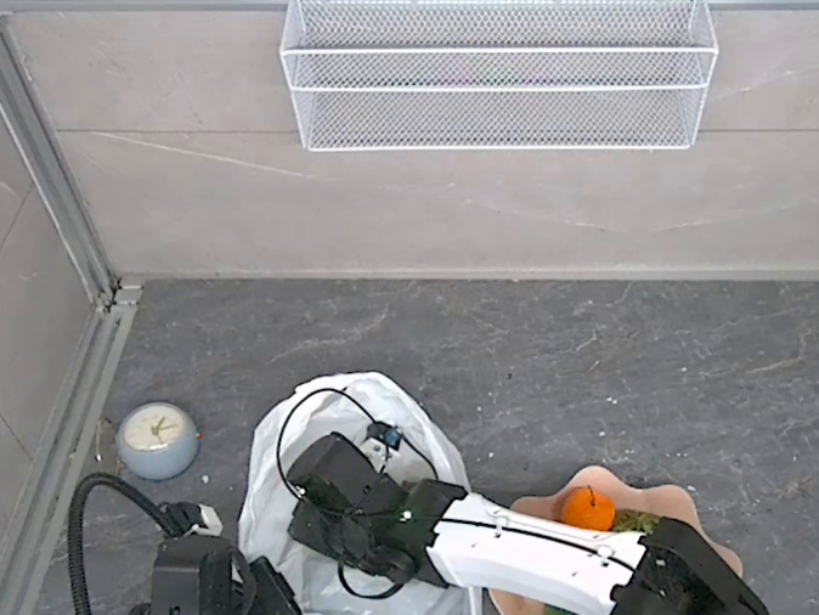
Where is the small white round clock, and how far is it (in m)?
(157, 440), 1.009 m
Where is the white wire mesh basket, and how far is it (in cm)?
(615, 82), 95.1 cm
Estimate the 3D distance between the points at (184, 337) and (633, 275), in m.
0.61
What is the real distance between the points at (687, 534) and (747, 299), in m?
0.66
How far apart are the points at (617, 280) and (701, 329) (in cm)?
13.7
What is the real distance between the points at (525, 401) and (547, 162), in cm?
30.8
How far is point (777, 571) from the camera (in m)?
0.95
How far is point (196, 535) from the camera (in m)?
0.71
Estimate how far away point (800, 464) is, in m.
1.04
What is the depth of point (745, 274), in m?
1.25
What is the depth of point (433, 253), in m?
1.24
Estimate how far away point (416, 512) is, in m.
0.74
